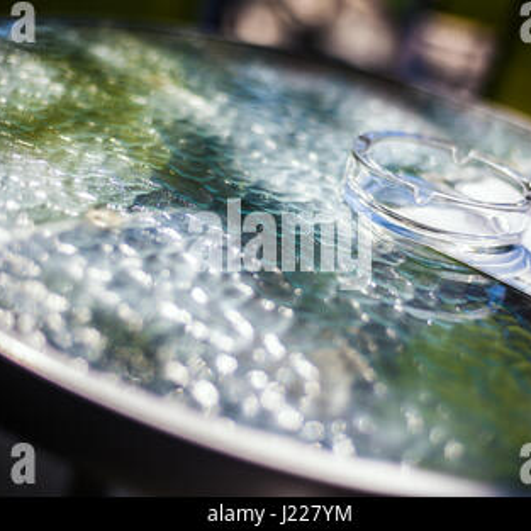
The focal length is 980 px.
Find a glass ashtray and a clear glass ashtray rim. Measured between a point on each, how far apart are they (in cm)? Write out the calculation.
Glass ashtray: at (438, 192), depth: about 51.4 cm
Clear glass ashtray rim: at (441, 195), depth: about 51.2 cm
Difference in the image plane: about 0.2 cm
Depth difference = 51.4 - 51.2 = 0.2 cm
Total distance = sqrt(difference in the image plane^2 + depth difference^2) = sqrt(0.2^2 + 0.2^2) = 0.3 cm
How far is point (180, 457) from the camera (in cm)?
37.6
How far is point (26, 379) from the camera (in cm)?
38.6
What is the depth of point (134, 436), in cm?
37.6
